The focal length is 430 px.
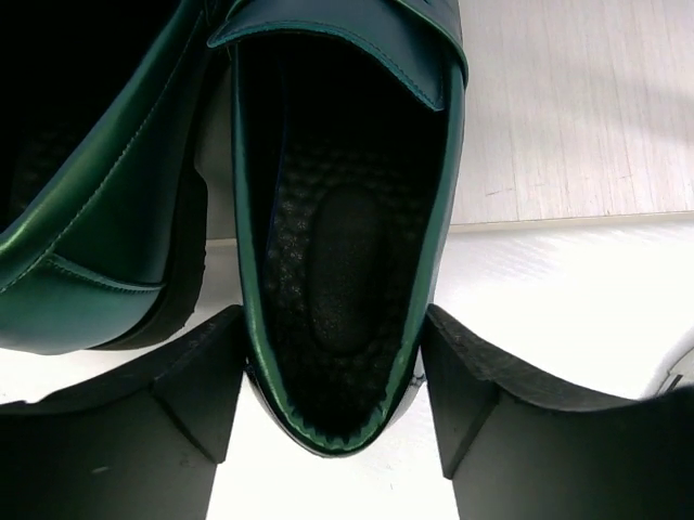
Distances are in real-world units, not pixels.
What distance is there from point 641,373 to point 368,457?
17.5cm

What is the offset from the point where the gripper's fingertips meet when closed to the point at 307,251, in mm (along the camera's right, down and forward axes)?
(-11, -22, 19)

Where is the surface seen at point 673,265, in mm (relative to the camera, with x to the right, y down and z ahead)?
(205, 0, 265)

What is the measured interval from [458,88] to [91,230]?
129mm

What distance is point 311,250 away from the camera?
16.8 cm

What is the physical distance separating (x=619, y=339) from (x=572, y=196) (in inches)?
4.37

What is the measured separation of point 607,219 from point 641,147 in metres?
0.039

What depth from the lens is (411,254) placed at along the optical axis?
0.167 meters

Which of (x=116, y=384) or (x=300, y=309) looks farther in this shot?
(x=300, y=309)

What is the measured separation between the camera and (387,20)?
5.28 inches

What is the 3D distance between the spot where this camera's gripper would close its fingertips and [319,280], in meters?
0.021

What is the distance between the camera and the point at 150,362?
0.306 ft

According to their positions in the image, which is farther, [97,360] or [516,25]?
[97,360]

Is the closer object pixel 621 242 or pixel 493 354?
pixel 493 354

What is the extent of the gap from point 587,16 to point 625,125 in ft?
0.204

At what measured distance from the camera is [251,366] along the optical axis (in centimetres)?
13.1

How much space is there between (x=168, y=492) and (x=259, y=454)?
18.9cm

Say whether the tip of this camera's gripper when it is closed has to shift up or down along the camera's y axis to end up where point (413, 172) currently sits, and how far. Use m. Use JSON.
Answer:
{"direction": "up", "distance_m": 0.054}

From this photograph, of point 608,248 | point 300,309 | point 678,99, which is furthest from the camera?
point 608,248

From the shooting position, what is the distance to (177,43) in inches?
5.78

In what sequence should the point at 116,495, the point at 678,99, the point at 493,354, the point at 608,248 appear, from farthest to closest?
the point at 608,248, the point at 678,99, the point at 493,354, the point at 116,495

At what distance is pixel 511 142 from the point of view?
21.3cm

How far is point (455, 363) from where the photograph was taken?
0.318ft

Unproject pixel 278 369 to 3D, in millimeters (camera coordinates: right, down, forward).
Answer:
(-21, 31, 126)

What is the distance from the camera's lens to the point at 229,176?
0.215 metres

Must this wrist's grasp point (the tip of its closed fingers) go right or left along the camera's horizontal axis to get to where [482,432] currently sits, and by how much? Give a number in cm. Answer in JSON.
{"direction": "right", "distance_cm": 3.1}

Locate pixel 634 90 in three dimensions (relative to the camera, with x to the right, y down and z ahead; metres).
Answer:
(0.145, -0.090, 0.214)
